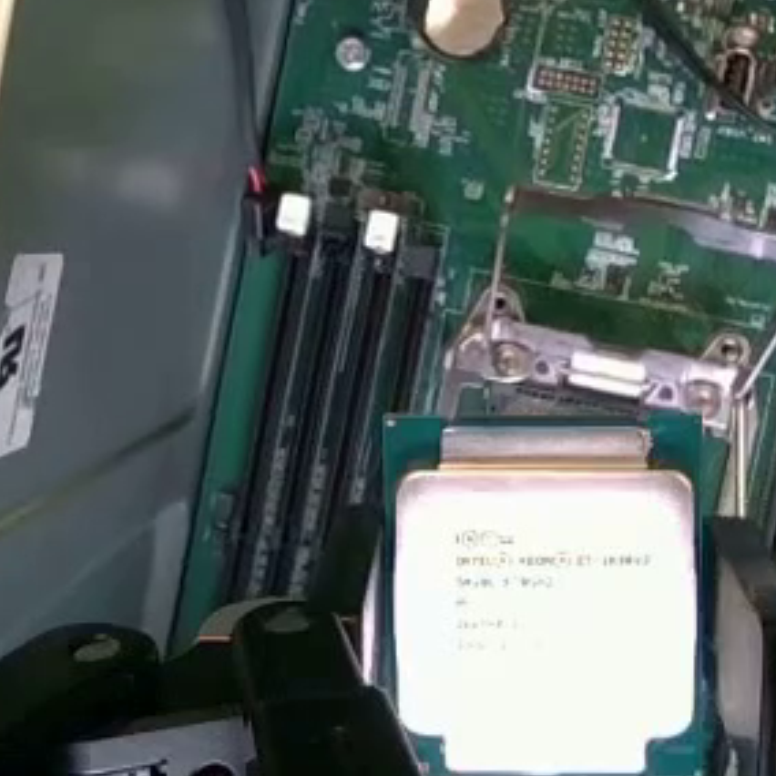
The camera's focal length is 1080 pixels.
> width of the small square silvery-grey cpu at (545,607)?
~1.5 inches.
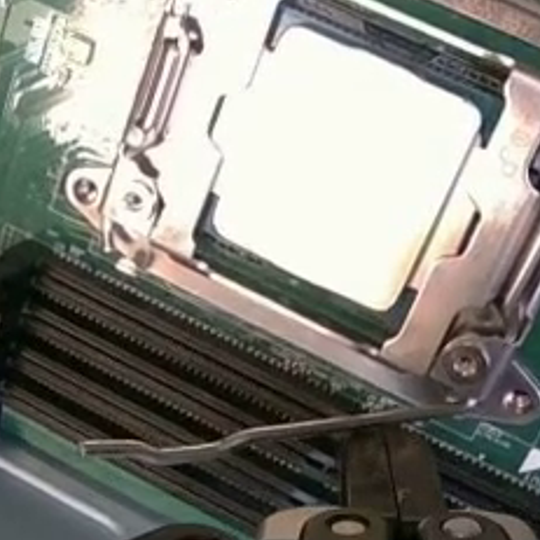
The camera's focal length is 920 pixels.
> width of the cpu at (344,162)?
~1.7 inches.
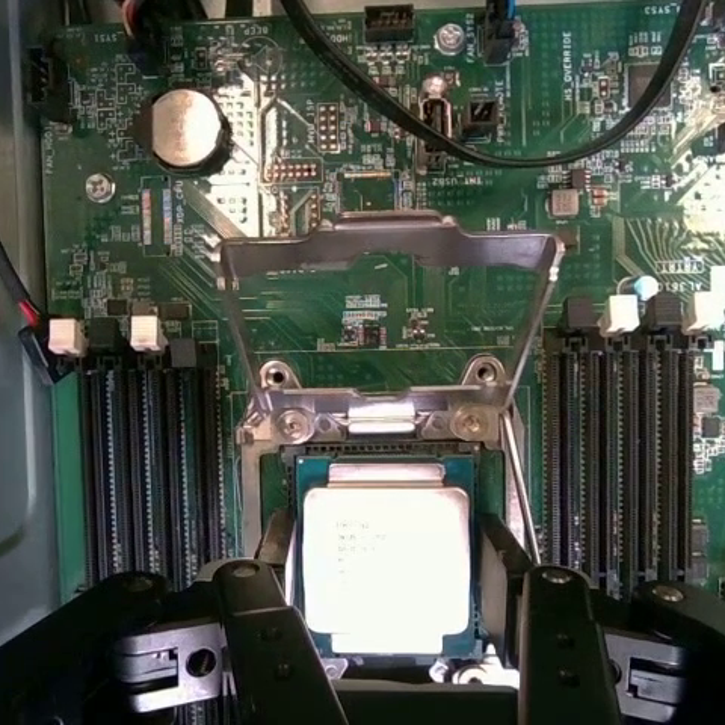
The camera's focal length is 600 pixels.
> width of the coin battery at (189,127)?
~0.8 inches.
